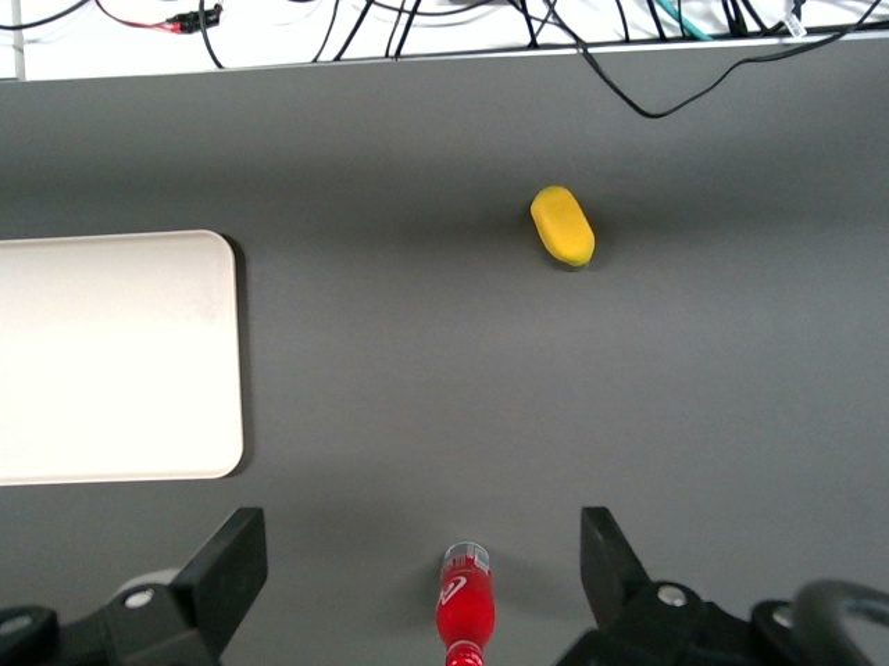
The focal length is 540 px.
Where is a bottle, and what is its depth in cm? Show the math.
Location: (464, 616)
Edges: (438, 604), (493, 604)
Apparent span = 493 - 438 = 55 px
Physical span ~ 4.9 cm
Depth = focal length * physical span / apparent span = 540 * 4.9 / 55 = 48.1 cm
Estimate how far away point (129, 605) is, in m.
0.09
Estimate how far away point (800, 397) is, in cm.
56.3
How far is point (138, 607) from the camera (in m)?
0.09
